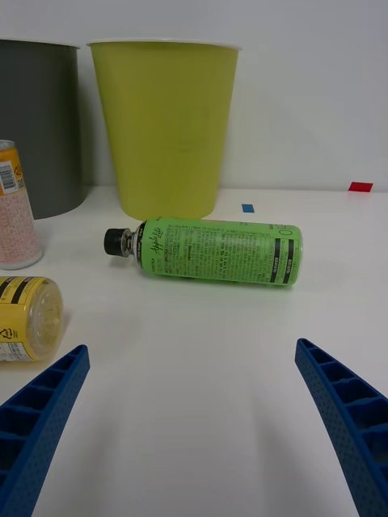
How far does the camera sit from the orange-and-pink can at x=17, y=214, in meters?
0.333 meters
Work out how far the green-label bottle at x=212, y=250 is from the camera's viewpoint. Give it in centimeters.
31.3 centimeters
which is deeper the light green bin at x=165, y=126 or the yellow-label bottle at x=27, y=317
the light green bin
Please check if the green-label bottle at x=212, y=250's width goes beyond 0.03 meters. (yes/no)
yes
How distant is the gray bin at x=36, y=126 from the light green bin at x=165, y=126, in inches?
6.9 inches
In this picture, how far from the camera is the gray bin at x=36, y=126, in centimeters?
42.0 centimeters
